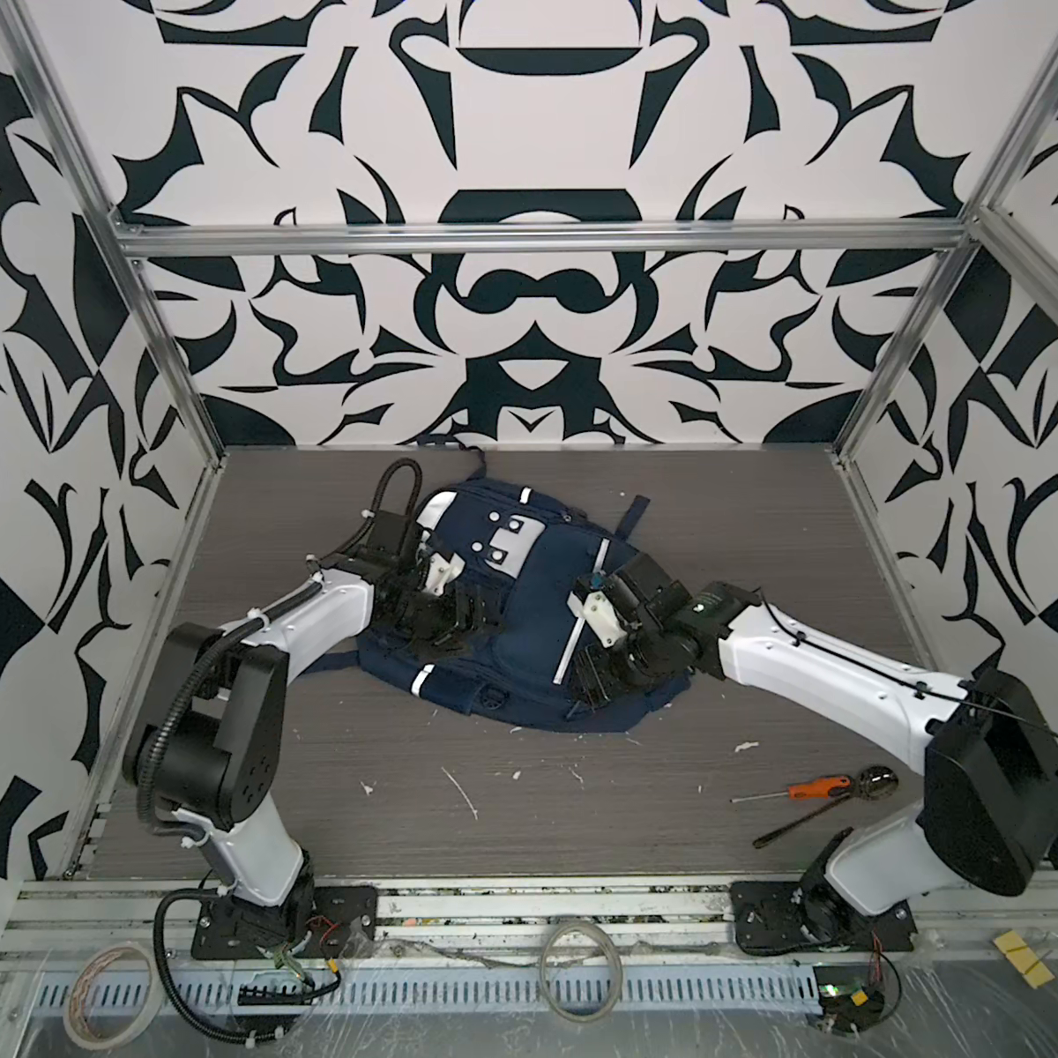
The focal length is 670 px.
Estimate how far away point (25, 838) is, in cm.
79.3
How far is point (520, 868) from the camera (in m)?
0.797
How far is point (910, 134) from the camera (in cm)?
87.5
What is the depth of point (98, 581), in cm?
94.5
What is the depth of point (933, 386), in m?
1.051
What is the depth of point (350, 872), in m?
0.793
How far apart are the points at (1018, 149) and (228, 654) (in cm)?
110.5
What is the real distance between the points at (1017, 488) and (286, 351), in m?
1.101
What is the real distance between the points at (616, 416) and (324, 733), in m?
0.746
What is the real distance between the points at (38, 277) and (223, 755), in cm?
68.9
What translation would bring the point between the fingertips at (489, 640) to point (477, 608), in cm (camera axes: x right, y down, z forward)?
-1.4, -5.3, -7.4
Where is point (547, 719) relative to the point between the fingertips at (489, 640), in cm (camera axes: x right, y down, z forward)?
7.6, 9.8, -2.7
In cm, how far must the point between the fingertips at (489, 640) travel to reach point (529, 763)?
16.8
